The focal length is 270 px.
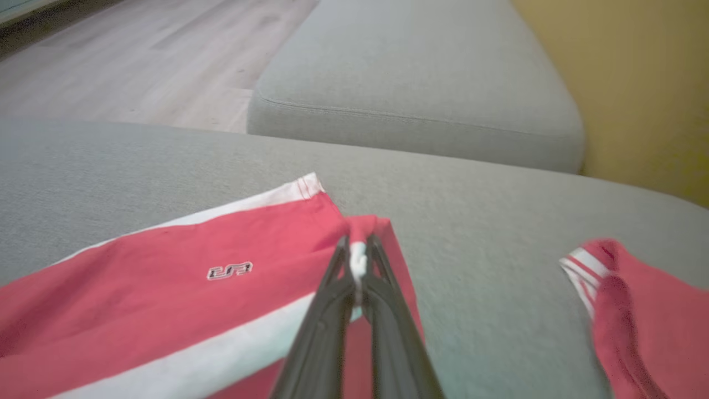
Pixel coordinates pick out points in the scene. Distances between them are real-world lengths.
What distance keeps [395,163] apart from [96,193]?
275 mm

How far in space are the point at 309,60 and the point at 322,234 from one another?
0.386 meters

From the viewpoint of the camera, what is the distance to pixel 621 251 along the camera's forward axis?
176 mm

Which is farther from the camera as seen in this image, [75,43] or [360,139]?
[75,43]

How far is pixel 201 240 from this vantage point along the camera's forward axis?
0.628ft

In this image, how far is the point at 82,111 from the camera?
0.988m

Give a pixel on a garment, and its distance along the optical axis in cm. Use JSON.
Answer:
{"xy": [166, 277], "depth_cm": 17.1}

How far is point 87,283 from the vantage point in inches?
6.57

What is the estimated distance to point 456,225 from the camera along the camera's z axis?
0.222 m

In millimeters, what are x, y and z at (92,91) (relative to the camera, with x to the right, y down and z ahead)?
(-1090, -543, 1079)

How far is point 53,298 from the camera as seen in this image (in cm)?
15.6

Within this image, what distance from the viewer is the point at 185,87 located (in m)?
1.084

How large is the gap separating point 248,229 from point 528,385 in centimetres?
20.2

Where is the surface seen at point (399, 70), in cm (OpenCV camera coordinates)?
(7.1, -23.9, 42.9)

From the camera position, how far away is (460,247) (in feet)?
0.679

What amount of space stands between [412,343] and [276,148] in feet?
0.884

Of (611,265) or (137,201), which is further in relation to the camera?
(137,201)

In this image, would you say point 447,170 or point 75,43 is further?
point 75,43
